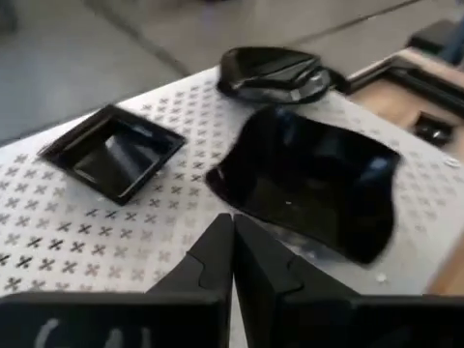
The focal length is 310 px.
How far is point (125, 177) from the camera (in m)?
0.186
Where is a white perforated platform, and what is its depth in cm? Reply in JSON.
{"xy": [15, 231], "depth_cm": 16.8}
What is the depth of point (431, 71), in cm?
66.3
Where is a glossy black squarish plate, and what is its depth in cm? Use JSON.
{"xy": [304, 174], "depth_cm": 20.2}
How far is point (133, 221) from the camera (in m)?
0.180
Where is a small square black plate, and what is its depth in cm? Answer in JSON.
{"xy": [116, 149], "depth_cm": 20.3}
